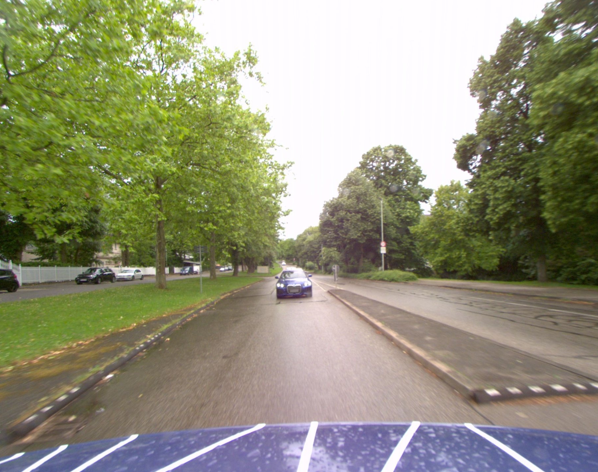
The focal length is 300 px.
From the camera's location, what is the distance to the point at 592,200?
11349 millimetres

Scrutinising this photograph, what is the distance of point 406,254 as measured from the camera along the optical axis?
42.8 metres

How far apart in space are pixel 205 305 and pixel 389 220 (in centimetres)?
2779

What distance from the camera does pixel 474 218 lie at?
19287mm

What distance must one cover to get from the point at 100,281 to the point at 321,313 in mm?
26692

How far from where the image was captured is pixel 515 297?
1414 centimetres

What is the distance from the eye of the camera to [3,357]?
5688 millimetres

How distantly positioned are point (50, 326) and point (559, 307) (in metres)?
16.4

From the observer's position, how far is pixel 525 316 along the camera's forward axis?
8.67 meters

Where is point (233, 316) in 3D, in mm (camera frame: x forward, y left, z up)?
(10804, 2350, -2951)

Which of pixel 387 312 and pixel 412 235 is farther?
pixel 412 235

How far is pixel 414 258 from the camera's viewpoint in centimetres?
3959

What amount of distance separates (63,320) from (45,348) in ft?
11.2

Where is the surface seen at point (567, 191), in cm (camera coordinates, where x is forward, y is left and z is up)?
(1238, -1141, 187)

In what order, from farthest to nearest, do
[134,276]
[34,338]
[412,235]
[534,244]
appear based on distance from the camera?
[412,235]
[134,276]
[534,244]
[34,338]

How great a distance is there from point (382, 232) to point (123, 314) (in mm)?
38989

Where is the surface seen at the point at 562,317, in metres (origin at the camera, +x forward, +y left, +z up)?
(8.30, -7.91, -2.40)

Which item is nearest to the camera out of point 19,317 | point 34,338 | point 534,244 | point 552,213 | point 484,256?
point 34,338

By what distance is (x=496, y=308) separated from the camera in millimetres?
10444

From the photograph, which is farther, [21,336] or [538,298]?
[538,298]

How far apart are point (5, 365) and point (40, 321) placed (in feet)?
14.7

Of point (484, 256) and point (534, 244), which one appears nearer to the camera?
point (534, 244)

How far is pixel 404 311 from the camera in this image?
9.77m
